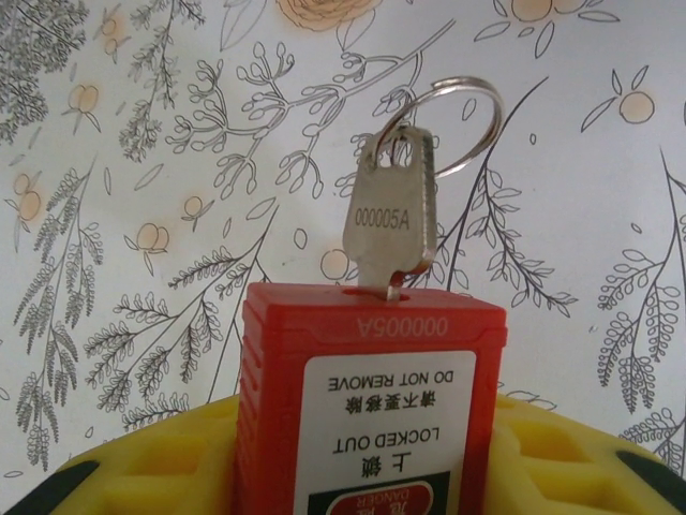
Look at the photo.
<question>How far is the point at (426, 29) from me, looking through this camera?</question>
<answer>approximately 5.0 in</answer>
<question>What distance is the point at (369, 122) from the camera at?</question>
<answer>approximately 5.0 in</answer>
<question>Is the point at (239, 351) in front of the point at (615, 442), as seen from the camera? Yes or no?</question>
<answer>no</answer>
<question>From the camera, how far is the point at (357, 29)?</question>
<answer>approximately 5.2 in</answer>
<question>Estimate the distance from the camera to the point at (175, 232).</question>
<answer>approximately 5.6 in</answer>
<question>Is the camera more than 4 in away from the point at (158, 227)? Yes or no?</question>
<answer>yes</answer>
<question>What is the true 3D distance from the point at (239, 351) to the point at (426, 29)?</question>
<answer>approximately 4.5 in</answer>
